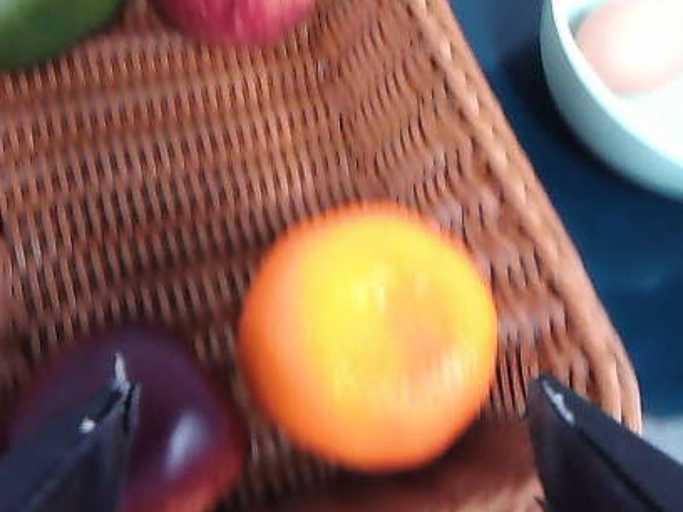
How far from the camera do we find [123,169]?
0.278m

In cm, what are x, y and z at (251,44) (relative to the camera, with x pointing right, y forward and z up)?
(-3.4, 28.3, 8.0)

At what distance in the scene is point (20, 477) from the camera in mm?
94

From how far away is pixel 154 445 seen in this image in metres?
0.191

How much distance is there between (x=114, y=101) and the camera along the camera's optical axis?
287 mm

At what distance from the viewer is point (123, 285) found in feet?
0.861

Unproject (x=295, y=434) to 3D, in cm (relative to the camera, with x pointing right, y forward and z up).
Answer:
(-1.3, 21.9, -5.1)

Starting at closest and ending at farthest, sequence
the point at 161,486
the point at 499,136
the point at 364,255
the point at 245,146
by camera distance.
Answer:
1. the point at 161,486
2. the point at 364,255
3. the point at 499,136
4. the point at 245,146

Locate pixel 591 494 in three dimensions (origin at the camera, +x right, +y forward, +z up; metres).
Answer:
(0.033, 0.103, -0.031)

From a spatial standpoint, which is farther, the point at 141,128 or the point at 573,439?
the point at 141,128

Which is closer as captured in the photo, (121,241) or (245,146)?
(121,241)

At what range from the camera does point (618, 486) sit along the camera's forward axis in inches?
3.74

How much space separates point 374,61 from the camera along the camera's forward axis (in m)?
0.281

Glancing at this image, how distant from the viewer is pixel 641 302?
0.990ft

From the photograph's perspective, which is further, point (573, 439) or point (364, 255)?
point (364, 255)

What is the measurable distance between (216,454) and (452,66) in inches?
5.72

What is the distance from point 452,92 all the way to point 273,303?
0.096m

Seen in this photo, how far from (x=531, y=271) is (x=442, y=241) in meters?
0.033

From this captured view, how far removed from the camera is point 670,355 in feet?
0.968

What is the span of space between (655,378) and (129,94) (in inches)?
8.94

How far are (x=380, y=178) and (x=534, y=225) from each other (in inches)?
2.73

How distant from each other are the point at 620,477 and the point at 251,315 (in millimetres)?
140

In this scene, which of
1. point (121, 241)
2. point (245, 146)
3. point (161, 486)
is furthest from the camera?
point (245, 146)
